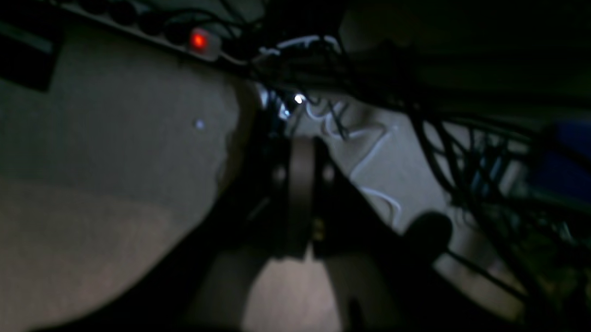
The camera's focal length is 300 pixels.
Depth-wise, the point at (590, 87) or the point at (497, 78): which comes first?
Of the two, the point at (590, 87) and the point at (497, 78), the one nearest the camera is the point at (590, 87).
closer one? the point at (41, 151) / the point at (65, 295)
Weighing the point at (41, 151) against the point at (65, 295) for camera distance, the nearer is the point at (41, 151).
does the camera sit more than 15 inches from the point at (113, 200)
Yes.
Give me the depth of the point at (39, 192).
From the lens, the point at (39, 192) is about 23.2 inches away.
